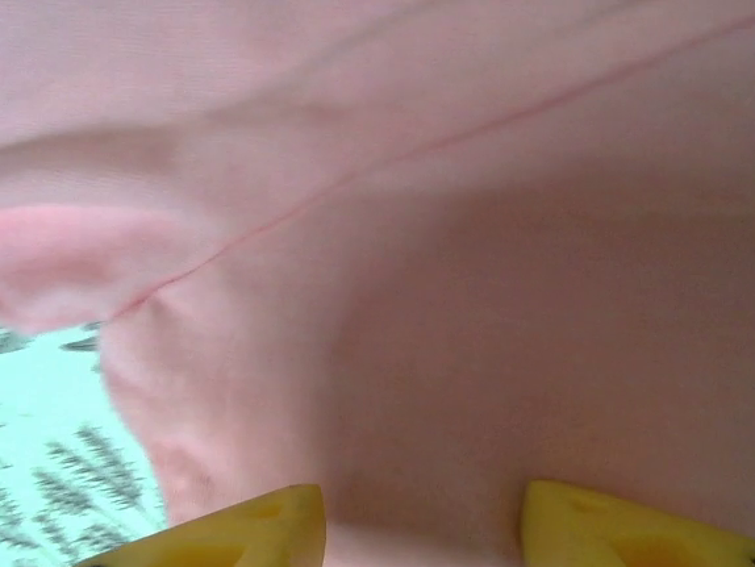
For the jaws to reach the pink cloth near (413,254), they need to travel 0.00 metres left, 0.04 metres up and 0.01 metres forward.
